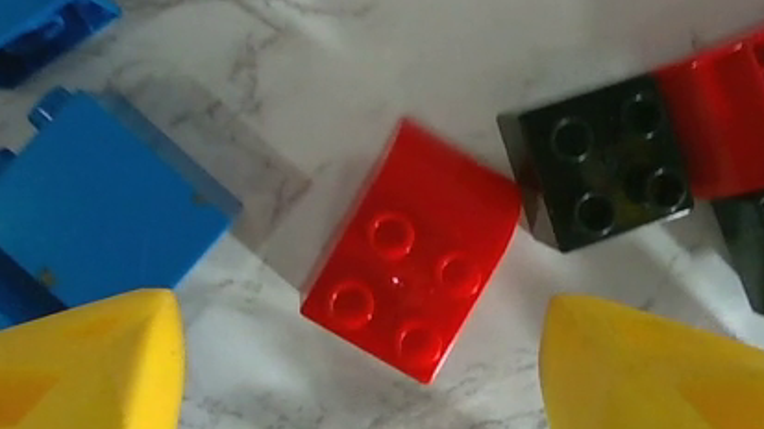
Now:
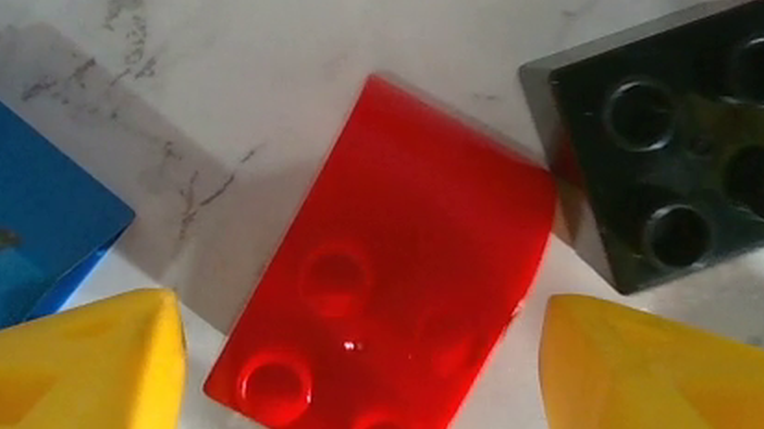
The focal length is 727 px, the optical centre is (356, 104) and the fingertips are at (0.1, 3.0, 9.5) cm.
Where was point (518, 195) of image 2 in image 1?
[498, 192]
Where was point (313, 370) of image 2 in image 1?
[374, 295]
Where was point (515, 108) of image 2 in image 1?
[494, 141]
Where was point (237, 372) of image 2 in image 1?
[327, 296]
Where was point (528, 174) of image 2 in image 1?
[503, 183]
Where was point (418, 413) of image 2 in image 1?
[438, 324]
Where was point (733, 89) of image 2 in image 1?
[625, 126]
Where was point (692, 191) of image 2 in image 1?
[603, 186]
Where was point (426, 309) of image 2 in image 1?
[443, 259]
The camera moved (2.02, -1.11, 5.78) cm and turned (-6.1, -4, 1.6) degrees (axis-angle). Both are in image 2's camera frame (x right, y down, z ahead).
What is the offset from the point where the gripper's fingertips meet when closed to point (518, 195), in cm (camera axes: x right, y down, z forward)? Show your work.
In image 1: (498, 192)
Lens distortion: small
Without the rotation = (498, 192) rotated by (6.1, 4, -1.6) degrees = (552, 110)
Disparity in y = 110 - 195 = -85 px
Pixels from centre = 110 - 104 = 6 px
Depth = (focal length * move down - pixels from centre * move ahead) / disparity = (727 * (-1.11) - 6 * 5.78) / (-85) = (-806.97 - 34.68) / (-85) = -841.65 / (-85) = 9.9 cm
Right of the camera = (x - centre x) * depth / focal length = (518 - 356) * 9.9 / 727 = 2.2 cm
Down from the camera = (y - centre y) * depth / focal length = (195 - 104) * 9.9 / 727 = 1.2 cm
Offset = (right, down, depth) - fingertips = (2.2, 1.2, 9.9) - (0.1, 3.0, 9.5) = (2.1, -1.8, 0.4) cm
If I closed now, would that point be between the fingertips? maybe
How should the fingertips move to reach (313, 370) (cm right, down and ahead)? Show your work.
In image 1: (374, 295)
Lens distortion: small
Without the rotation = (374, 295) rotated by (6.1, 4, -1.6) degrees = (428, 214)
Disparity in y = 214 - 370 = -156 px
Pixels from centre = 214 - 104 = 110 px
Depth = (focal length * move down - pixels from centre * move ahead) / disparity = (727 * (-1.11) - 110 * 5.78) / (-156) = (-806.97 - 635.8) / (-156) = -1442.77 / (-156) = 9.2 cm
Right of the camera = (x - centre x) * depth / focal length = (313 - 356) * 9.2 / 727 = -0.5 cm
Down from the camera = (y - centre y) * depth / focal length = (370 - 104) * 9.2 / 727 = 3.4 cm
Offset = (right, down, depth) - fingertips = (-0.5, 3.4, 9.2) - (0.1, 3.0, 9.5) = (-0.6, 0.4, -0.3) cm
If I closed now, would that point be between the fingertips? yes
